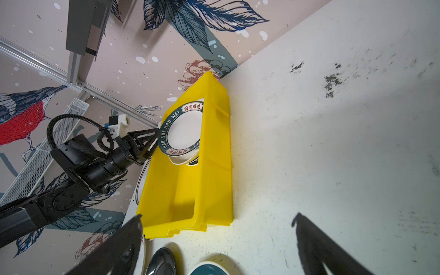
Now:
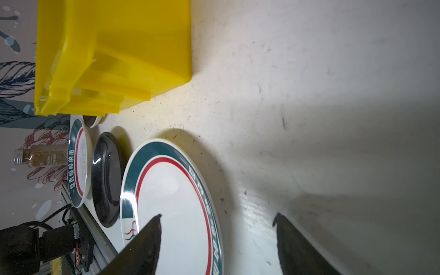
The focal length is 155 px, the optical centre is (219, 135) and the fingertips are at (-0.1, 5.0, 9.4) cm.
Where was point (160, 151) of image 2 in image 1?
[212, 273]
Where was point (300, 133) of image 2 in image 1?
[295, 271]
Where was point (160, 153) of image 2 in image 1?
[211, 273]
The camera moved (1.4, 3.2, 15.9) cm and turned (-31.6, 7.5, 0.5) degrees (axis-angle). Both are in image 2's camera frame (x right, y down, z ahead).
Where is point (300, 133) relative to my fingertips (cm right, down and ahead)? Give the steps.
Match in image 1: (295, 271)
Lens distortion: small, but non-square pixels can throw off triangulation
Depth ≈ 10.0 cm
Right of the camera = (x - centre x) * depth / focal length = (300 - 219) * 10.0 / 155 = 5.2 cm
Down from the camera = (y - centre y) * depth / focal length = (133 - 135) * 10.0 / 155 = -0.1 cm
From the fingertips = (right, down, depth) - fingertips = (5.2, -0.1, 10.0) - (-0.1, 5.0, 9.4) = (5.3, -5.1, 0.6) cm
Would the fingertips close on that exact spot? no
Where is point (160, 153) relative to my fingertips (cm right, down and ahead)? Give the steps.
Match in image 1: (211, 273)
Lens distortion: small
With the camera's turn undone = (211, 273) rotated by (31.6, -7.5, -0.5) degrees = (195, 163)
Parallax in x = 195 - 160 = 35 px
Pixels from centre = 195 - 219 = -24 px
Depth = (focal length * move right - pixels from centre * move ahead) / parallax = (155 * 1.4 - (-24) * 15.9) / 35 = (217 - (-381.6)) / 35 = 598.6 / 35 = 17.1 cm
Right of the camera = (x - centre x) * depth / focal length = (160 - 219) * 17.1 / 155 = -6.5 cm
Down from the camera = (y - centre y) * depth / focal length = (153 - 135) * 17.1 / 155 = 2.0 cm
From the fingertips = (right, down, depth) - fingertips = (-6.5, 2.0, 17.1) - (-0.1, 5.0, 9.4) = (-6.4, -3.0, 7.7) cm
Would the fingertips close on that exact spot? no
